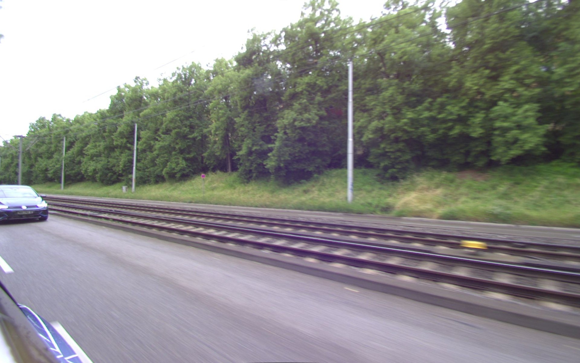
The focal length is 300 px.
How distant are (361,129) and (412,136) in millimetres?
3855

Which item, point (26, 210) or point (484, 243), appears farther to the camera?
point (26, 210)

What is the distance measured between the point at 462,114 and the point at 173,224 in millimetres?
18923

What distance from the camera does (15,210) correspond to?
12361 millimetres

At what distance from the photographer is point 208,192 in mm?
32940

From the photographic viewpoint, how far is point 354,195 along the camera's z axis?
22435 millimetres

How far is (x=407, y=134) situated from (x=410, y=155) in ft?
5.67

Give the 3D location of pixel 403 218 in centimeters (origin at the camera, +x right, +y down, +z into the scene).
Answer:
(717, 223, 1838)

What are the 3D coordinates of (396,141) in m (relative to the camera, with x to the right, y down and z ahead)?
(8.42, -2.90, 22.91)

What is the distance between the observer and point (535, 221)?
14.8 metres

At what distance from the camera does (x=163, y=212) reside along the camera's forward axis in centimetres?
1690

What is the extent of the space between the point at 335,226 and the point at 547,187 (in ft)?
44.1

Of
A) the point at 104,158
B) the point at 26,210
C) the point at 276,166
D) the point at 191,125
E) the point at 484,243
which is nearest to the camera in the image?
the point at 484,243

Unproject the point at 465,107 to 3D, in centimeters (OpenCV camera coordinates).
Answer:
(1206, -474, 2018)

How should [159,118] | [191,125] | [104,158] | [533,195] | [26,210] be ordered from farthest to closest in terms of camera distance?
[104,158] > [159,118] > [191,125] > [533,195] > [26,210]

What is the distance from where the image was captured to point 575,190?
15781mm

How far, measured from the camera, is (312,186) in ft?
86.7

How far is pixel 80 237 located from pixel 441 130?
2121cm

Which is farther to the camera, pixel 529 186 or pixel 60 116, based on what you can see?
pixel 60 116

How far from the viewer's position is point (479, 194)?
18292 mm

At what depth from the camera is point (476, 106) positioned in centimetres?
2018

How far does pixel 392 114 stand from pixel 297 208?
9.83 m

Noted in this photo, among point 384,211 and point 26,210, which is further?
point 384,211
